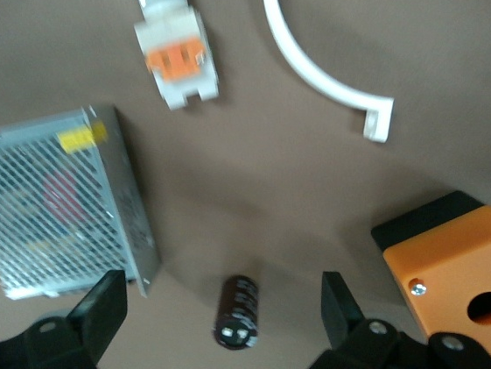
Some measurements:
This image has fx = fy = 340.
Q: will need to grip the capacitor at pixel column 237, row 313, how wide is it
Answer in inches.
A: Roughly 1.1in.
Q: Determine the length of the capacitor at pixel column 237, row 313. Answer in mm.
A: Somewhere around 52mm.
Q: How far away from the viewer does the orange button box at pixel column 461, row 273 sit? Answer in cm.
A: The depth is 18.4cm.
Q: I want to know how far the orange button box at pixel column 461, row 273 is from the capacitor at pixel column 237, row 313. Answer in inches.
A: Best guess: 5.3in.
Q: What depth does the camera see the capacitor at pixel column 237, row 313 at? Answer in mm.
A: The camera is 221mm from the capacitor at pixel column 237, row 313.
